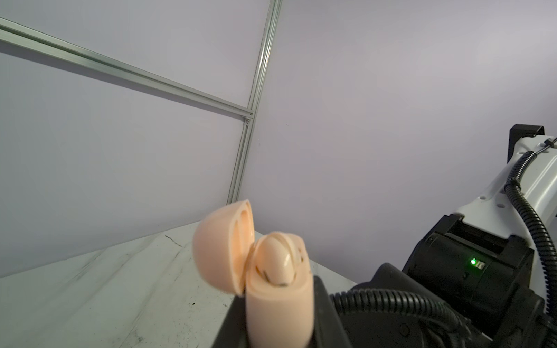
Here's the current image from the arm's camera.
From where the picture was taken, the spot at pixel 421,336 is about 5.6 in away.
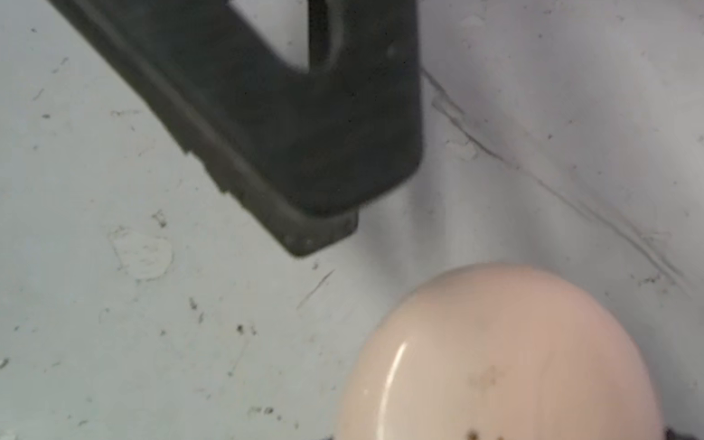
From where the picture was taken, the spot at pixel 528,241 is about 7.0 in away.
